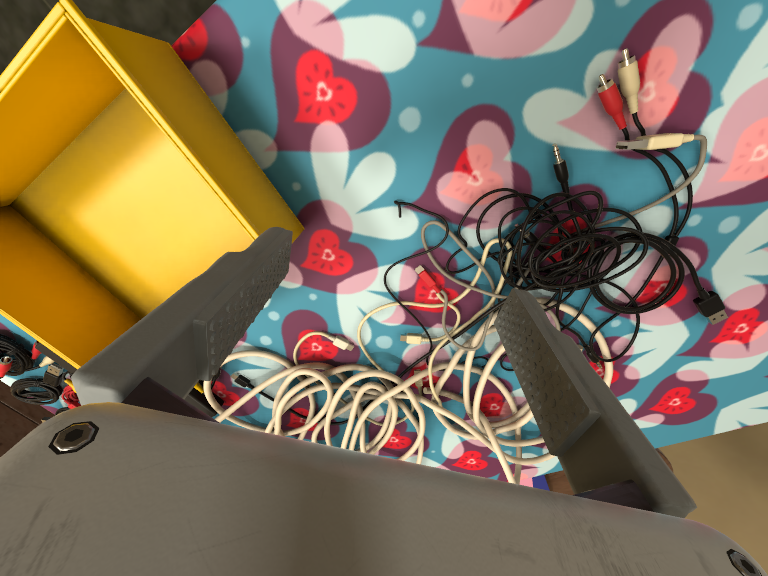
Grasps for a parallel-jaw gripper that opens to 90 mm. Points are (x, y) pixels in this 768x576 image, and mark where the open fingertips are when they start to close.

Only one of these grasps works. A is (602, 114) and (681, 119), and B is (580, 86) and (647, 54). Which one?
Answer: B

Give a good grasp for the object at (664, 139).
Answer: [[608, 168], [664, 45]]

